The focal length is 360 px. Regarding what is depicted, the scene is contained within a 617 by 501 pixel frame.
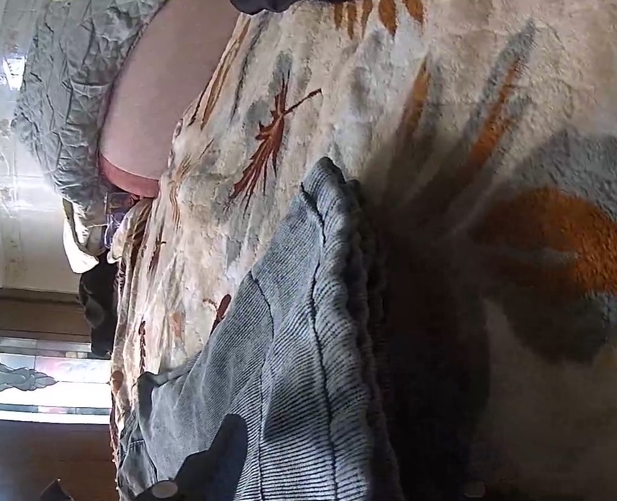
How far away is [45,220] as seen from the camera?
1112 millimetres

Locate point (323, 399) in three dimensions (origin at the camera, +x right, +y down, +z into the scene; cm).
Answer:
(0.4, 3.8, 8.6)

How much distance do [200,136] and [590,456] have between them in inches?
19.46

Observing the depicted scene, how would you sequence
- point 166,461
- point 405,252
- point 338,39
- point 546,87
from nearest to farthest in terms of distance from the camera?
point 546,87
point 405,252
point 338,39
point 166,461

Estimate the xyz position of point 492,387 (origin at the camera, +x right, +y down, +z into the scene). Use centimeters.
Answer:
(4.9, 3.4, 7.9)

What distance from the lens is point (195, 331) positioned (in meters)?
0.317

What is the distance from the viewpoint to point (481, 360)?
8.4 cm

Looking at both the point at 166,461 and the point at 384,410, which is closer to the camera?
the point at 384,410

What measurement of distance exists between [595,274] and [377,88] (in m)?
0.123

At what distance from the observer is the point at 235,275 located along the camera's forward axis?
0.826 feet

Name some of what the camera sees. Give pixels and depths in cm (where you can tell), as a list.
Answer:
- jeans [307,383]: 9.3 cm
- blanket [595,152]
- grey quilt [76,67]

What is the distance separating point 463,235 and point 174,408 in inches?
10.64

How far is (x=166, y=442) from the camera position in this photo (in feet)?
0.934

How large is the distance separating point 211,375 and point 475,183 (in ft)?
0.592

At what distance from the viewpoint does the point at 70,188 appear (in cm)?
73.8

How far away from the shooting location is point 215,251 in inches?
11.50

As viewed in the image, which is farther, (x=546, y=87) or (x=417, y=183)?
(x=417, y=183)

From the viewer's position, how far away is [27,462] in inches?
33.41
